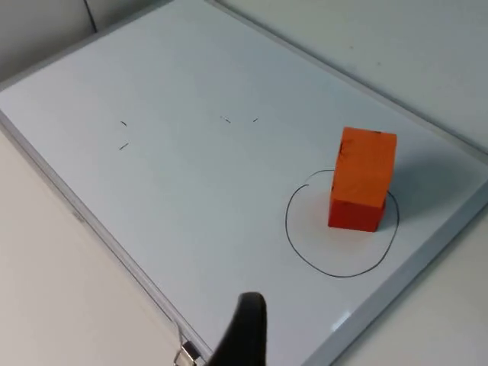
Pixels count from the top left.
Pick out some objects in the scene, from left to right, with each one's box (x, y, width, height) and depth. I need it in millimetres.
- whiteboard: [0, 0, 488, 366], 578 mm
- orange block: [329, 127, 67, 105], 416 mm

